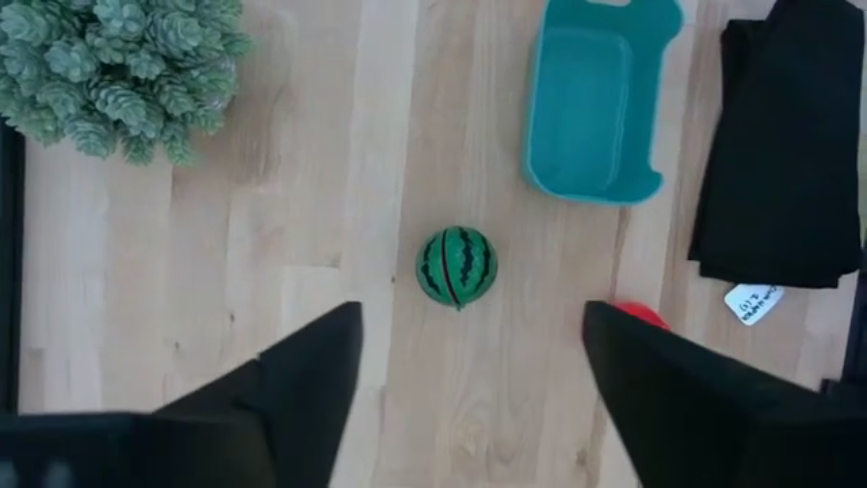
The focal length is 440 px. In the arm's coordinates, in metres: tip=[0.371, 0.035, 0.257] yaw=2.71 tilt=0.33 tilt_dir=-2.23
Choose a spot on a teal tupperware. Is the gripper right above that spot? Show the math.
Teal tupperware: at (600, 41)
Spot straight below the gripper: (430, 267)
Error right in the image ≈ 0.146 m
Error up in the image ≈ 0.186 m
Image right, in the arm's axes = (cos(yaw), sin(yaw)) = (cos(2.71), sin(2.71)) = (-0.908, 0.418)
Image up, in the arm's axes = (-sin(yaw), cos(yaw)) = (-0.418, -0.908)
Move = error right × image right + error up × image up = 0.146 × (-0.908, 0.418) + 0.186 × (-0.418, -0.908) = (-0.210, -0.108) m
Goal = tip + move = (0.371, 0.035) + (-0.210, -0.108) = (0.161, -0.073) m
Length of the move = √((-0.210)² + (-0.108)²) = 0.236 m
Lined up (within 0.02 m)? 0.236 ≥ 0.02, so no
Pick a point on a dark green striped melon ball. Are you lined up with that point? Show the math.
Dark green striped melon ball: at (455, 262)
Spot straight below the gripper: (430, 267)
Error right in the image ≈ 0.018 m
Error up in the image ≈ 0.004 m
Image right, in the arm's axes = (cos(yaw), sin(yaw)) = (cos(2.71), sin(2.71)) = (-0.908, 0.418)
Image up, in the arm's axes = (-sin(yaw), cos(yaw)) = (-0.418, -0.908)
Move = error right × image right + error up × image up = 0.018 × (-0.908, 0.418) + 0.004 × (-0.418, -0.908) = (-0.018, 0.004) m
Goal = tip + move = (0.371, 0.035) + (-0.018, 0.004) = (0.353, 0.039) m
Length of the move = √((-0.018)² + 0.004²) = 0.018 m
Lined up (within 0.02 m)? 0.018 < 0.02, so yes
